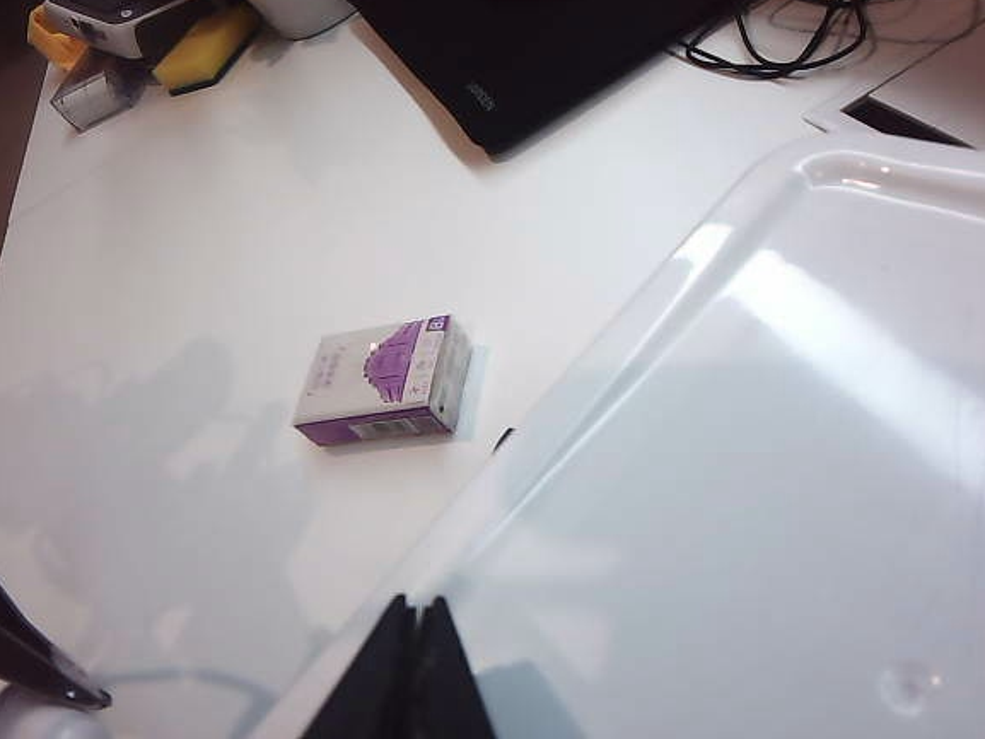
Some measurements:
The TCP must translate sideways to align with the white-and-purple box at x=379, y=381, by 5 centimetres left.
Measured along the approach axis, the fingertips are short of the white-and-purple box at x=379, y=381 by 23 centimetres.
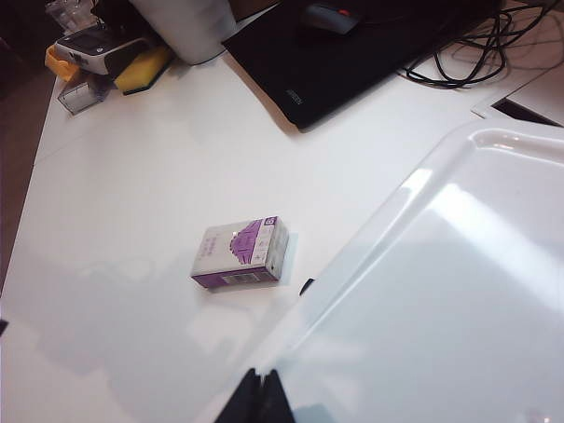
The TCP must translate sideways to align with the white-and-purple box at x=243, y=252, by 5 centimetres left.
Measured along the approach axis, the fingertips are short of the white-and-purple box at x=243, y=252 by 22 centimetres.
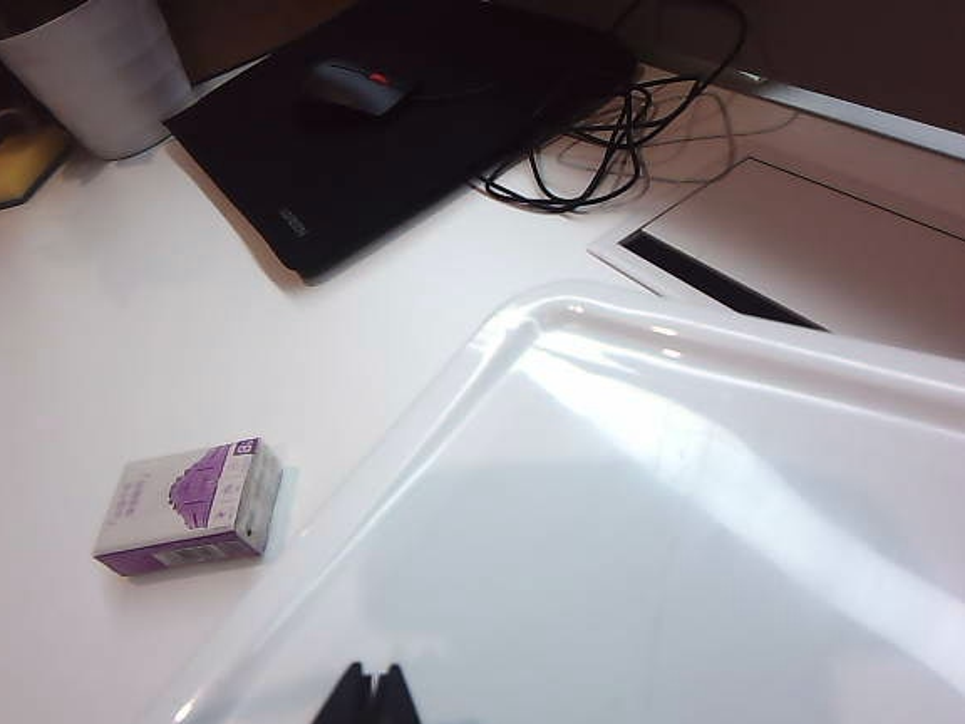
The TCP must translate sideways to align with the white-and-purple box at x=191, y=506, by 11 centimetres left.
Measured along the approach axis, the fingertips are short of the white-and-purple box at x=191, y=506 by 20 centimetres.
